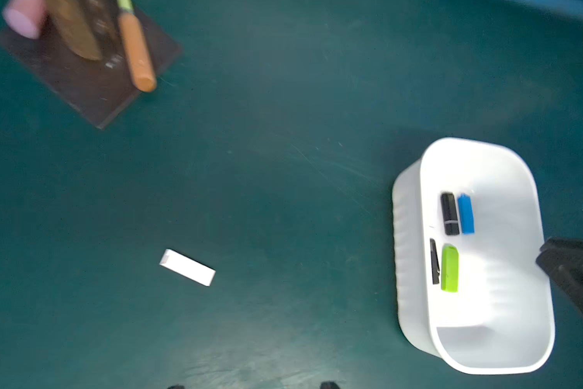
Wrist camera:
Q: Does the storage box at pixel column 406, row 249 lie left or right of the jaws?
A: It's right for the storage box at pixel column 406, row 249.
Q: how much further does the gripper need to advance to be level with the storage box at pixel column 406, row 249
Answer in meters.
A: Around 0.20 meters forward.
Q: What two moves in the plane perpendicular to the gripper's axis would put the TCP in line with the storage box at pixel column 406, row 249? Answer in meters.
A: The gripper should go 0.18 meters right and 0.07 meters down.
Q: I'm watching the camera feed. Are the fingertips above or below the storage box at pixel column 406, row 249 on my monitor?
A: The fingertips appear below the storage box at pixel column 406, row 249 in the shot.
